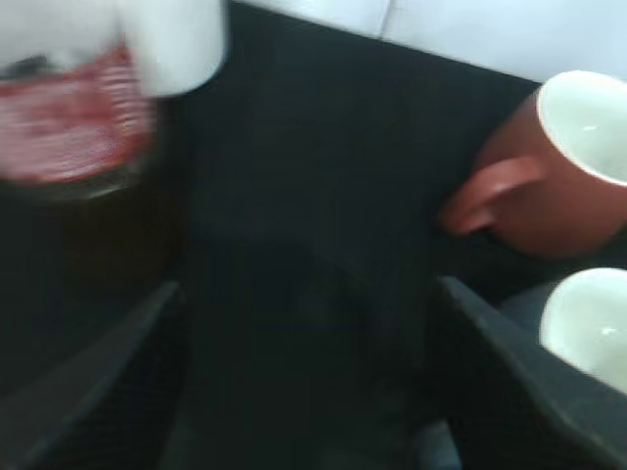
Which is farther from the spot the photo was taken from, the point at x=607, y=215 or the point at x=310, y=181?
the point at x=310, y=181
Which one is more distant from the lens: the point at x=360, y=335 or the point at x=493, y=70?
the point at x=493, y=70
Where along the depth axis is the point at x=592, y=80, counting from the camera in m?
approx. 0.329 meters
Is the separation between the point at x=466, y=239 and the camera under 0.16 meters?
no
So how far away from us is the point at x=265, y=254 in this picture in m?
approx. 0.326 meters
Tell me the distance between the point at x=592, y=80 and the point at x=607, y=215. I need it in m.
approx. 0.097 meters
